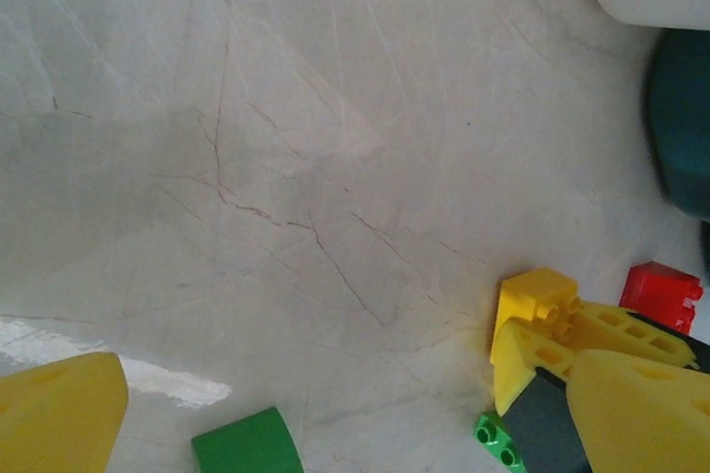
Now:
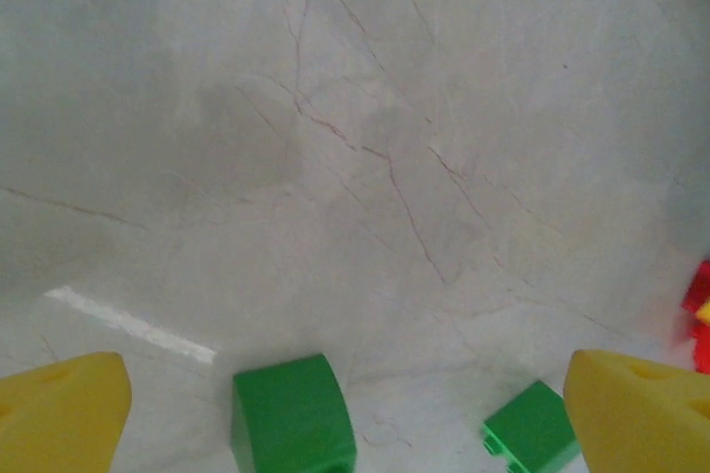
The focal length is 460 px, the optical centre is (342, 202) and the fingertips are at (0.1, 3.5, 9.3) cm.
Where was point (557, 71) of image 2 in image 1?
[462, 129]
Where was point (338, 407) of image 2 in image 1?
[291, 455]
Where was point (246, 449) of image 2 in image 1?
out of view
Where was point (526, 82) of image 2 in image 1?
[434, 143]
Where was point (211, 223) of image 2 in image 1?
[154, 309]
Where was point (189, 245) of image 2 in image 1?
[136, 331]
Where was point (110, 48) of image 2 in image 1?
[43, 178]
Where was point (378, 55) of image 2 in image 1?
[291, 143]
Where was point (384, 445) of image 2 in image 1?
out of view
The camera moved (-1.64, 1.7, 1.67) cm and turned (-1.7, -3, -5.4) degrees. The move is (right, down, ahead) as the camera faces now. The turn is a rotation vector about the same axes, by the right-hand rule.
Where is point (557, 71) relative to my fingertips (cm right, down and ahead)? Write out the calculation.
In image 1: (462, 129)
Lens distortion: small
Corrected for the turn = (462, 129) rotated by (1.7, 3, 5.4) degrees = (496, 127)
Disparity in x = 496 − 557 = -61 px
Pixels from centre = 496 − 342 = 154 px
Depth = (focal length × move right − pixels from centre × move ahead) ÷ disparity = (460 × (-1.64) − 154 × 1.67) ÷ (-61) = (-754.4 − 257.18) ÷ (-61) = -1011.58 ÷ (-61) = 16.6 cm
Right of the camera = (x − centre x) × depth ÷ focal length = (557 − 342) × 16.6 ÷ 460 = 7.8 cm
Down from the camera = (y − centre y) × depth ÷ focal length = (71 − 202) × 16.6 ÷ 460 = -4.7 cm
Offset = (right, down, depth) − fingertips = (7.8, -4.7, 16.6) − (0.1, 3.5, 9.3) = (7.7, -8.2, 7.3) cm
Is that point where the fingertips would close? no
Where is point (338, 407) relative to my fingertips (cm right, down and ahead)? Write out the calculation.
In image 1: (291, 455)
Lens distortion: small
Corrected for the turn = (291, 455) rotated by (1.7, 3, 5.4) degrees = (293, 432)
Disparity in x = 293 − 338 = -45 px
Pixels from centre = 293 − 342 = -49 px
Depth = (focal length × move right − pixels from centre × move ahead) ÷ disparity = (460 × (-1.64) − (-49) × 1.67) ÷ (-45) = (-754.4 − (-81.83)) ÷ (-45) = -672.57 ÷ (-45) = 14.9 cm
Right of the camera = (x − centre x) × depth ÷ focal length = (338 − 342) × 14.9 ÷ 460 = -0.1 cm
Down from the camera = (y − centre y) × depth ÷ focal length = (407 − 202) × 14.9 ÷ 460 = 6.6 cm
Offset = (right, down, depth) − fingertips = (-0.1, 6.6, 14.9) − (0.1, 3.5, 9.3) = (-0.2, 3.1, 5.6) cm
Is that point where the fingertips would close? no
